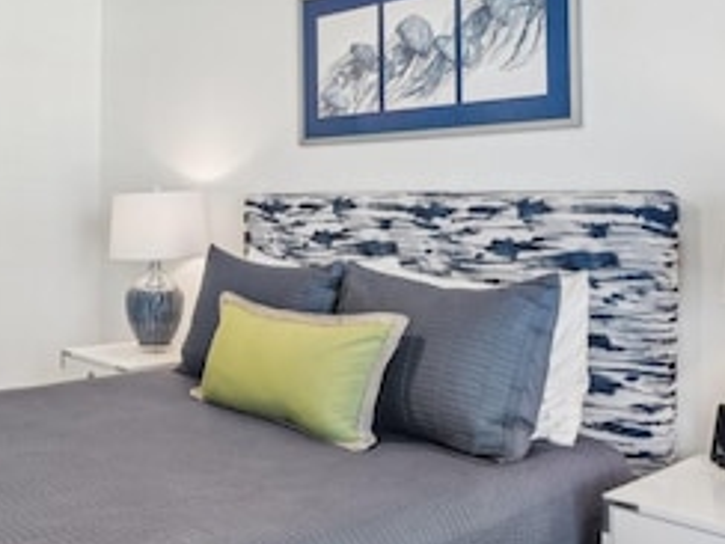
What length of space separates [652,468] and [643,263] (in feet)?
1.69

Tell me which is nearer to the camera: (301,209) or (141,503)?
(141,503)

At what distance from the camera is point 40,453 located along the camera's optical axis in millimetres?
2108

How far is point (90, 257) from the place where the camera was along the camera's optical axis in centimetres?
448

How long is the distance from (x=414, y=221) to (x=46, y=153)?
215 centimetres

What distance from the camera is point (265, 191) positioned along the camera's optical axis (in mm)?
3624

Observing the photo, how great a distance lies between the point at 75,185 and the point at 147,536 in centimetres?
309

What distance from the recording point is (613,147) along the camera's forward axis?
2639 millimetres

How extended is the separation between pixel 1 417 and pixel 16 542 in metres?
0.92

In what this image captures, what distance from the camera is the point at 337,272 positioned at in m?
2.82

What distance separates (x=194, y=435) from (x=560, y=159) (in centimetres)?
129

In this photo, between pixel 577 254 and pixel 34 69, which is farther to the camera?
pixel 34 69

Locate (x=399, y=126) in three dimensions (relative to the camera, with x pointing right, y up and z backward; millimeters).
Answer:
(110, 492, -3121)

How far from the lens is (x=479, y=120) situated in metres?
2.90

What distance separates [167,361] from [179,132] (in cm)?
106

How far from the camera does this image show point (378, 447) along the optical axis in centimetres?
231

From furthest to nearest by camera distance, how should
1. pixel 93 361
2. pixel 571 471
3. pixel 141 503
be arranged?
pixel 93 361 > pixel 571 471 > pixel 141 503

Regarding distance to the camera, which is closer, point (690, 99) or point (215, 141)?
point (690, 99)

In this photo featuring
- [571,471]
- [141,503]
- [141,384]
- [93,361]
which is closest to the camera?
[141,503]

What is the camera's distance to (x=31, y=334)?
4277 mm

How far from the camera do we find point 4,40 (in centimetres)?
406

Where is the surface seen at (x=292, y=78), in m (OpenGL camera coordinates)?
(-0.28, 0.74, -3.49)

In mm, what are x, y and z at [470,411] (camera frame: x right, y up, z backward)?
(234, -317, -2261)
